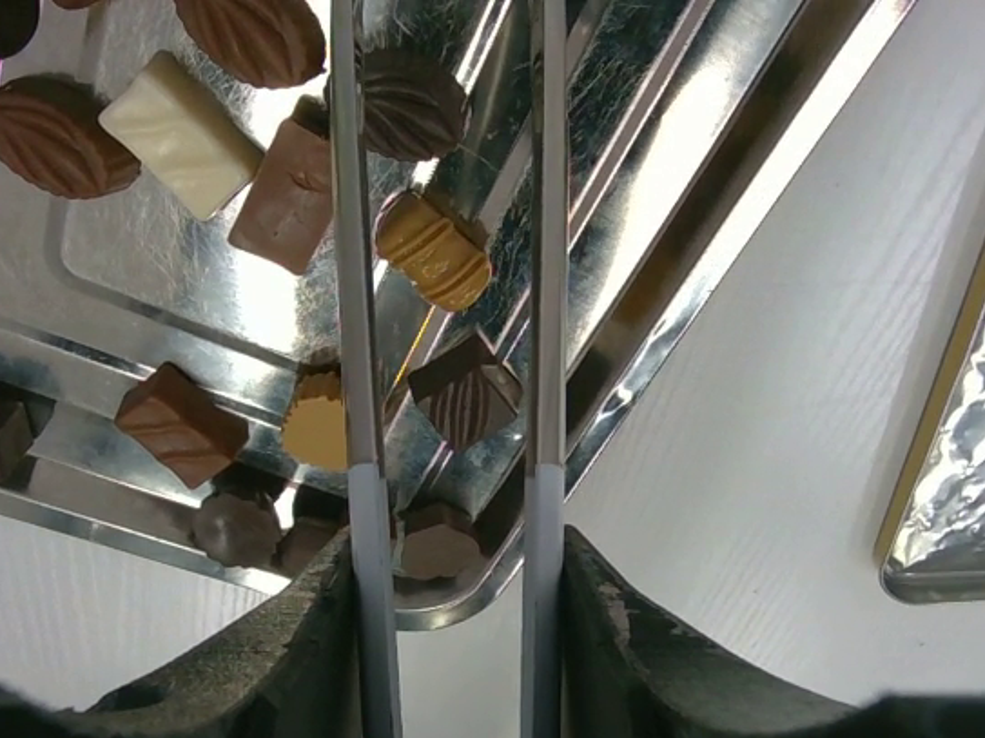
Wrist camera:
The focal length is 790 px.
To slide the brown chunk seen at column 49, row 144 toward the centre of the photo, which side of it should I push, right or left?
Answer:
left
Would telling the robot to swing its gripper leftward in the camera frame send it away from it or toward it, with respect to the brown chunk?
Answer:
toward it
